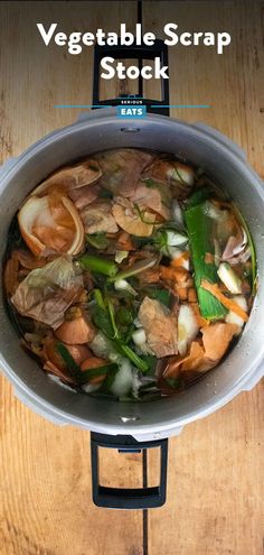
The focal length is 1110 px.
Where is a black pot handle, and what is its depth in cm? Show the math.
Location: (123, 492)
Edge pixels: (94, 432), (149, 508)
Apparent size = √((149 − 94)² + (508 − 432)²) = 94 px
Real size ≈ 7.8 cm
Depth = focal length × real size ÷ apparent size = 1110 × 7.8 ÷ 94 = 92.1 cm
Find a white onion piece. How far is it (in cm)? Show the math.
Location: (186, 327)
Edge pixels: (184, 354), (188, 305)
Apparent size = √((188 − 184)² + (354 − 305)²) = 49 px
Real size ≈ 4.3 cm
Depth = focal length × real size ÷ apparent size = 1110 × 4.3 ÷ 49 = 97.4 cm
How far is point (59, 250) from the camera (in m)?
0.96
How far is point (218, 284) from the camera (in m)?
0.96
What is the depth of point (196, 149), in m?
0.94
